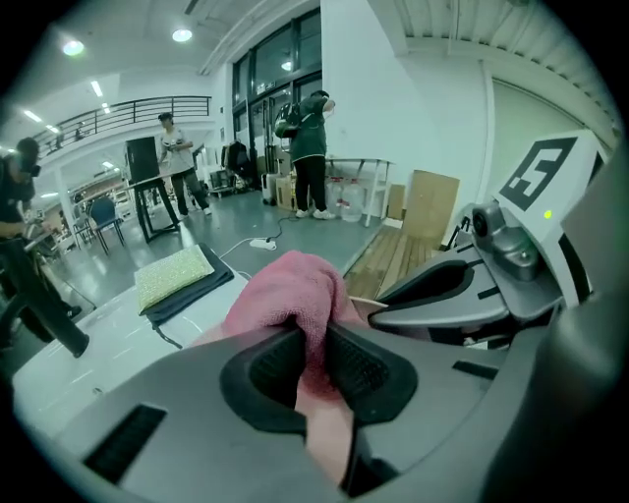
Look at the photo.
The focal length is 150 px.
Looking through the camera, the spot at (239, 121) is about three hundred twenty-six centimetres away.
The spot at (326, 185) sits one hundred ninety-two centimetres from the camera.
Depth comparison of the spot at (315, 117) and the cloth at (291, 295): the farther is the spot at (315, 117).
